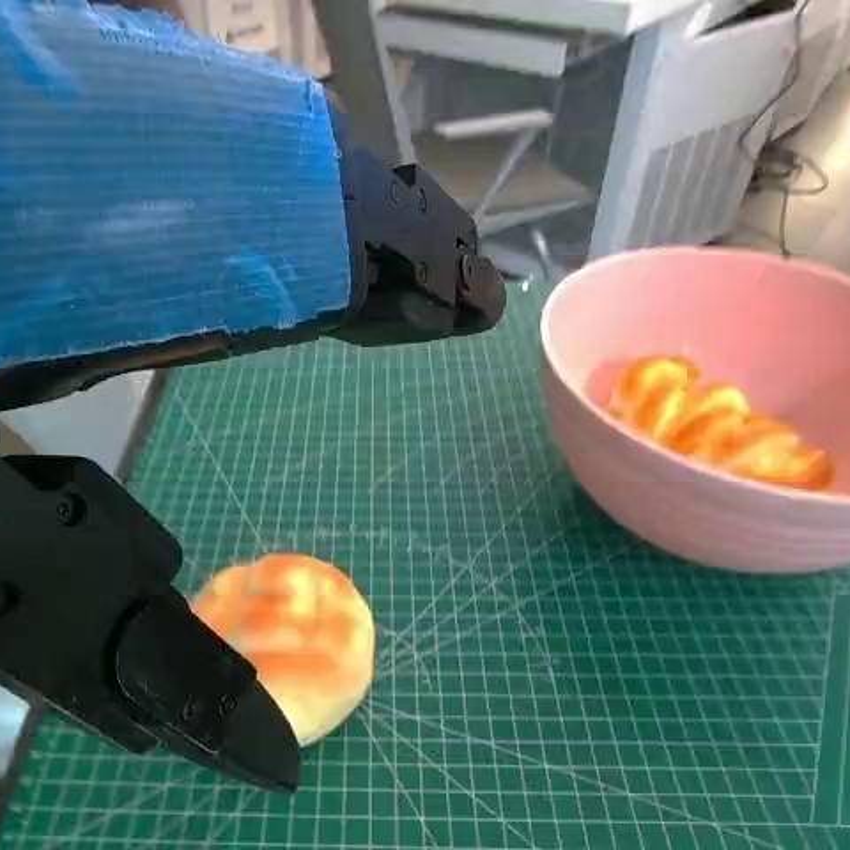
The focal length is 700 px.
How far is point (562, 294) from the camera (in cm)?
32.9
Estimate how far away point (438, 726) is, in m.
0.274
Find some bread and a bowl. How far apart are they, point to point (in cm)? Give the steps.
Bread: at (289, 611), depth ≈ 26.1 cm
Bowl: at (820, 346), depth ≈ 35.8 cm
Offset across the image ≈ 29.0 cm
Depth offset = 35.8 − 26.1 = 9.7 cm
Distance = √(offset across the image² + depth offset²) = √(29.0² + 9.7²) = 30.6 cm
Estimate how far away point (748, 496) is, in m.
0.245
